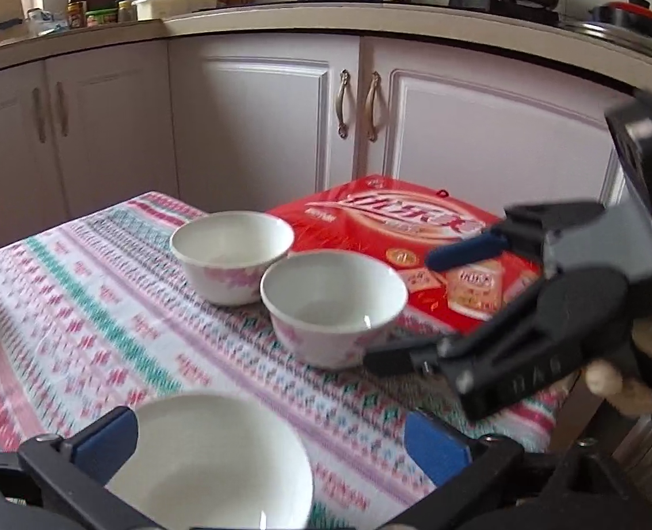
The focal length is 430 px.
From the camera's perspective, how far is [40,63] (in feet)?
2.59

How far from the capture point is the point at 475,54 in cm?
65.7

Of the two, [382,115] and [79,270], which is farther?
[382,115]

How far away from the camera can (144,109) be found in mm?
1101

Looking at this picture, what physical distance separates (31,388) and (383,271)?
29.6 centimetres

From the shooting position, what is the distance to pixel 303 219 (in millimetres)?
563

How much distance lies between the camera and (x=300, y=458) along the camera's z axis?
193mm

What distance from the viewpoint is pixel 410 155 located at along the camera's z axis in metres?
0.82

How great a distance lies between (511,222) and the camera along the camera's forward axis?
0.25 metres

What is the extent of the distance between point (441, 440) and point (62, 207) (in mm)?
1162

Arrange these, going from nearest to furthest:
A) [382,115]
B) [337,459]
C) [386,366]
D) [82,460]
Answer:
1. [82,460]
2. [386,366]
3. [337,459]
4. [382,115]

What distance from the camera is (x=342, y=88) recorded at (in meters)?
0.82

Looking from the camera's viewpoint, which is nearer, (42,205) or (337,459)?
(337,459)

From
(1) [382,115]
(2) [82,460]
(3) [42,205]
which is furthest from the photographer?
(3) [42,205]

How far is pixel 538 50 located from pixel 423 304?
45.9 cm

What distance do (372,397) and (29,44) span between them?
1034 mm

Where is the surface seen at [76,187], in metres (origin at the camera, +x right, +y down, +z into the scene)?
(-0.662, -0.226, 1.008)

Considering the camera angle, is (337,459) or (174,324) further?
(174,324)

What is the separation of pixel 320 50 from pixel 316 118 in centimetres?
15.3

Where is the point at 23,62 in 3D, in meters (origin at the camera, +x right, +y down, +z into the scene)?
(-0.688, -0.511, 0.750)

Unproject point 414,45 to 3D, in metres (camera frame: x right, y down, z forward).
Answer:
(0.172, -0.409, 0.715)

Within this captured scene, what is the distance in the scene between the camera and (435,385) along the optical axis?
30.9 centimetres

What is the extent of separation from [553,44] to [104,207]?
1151mm
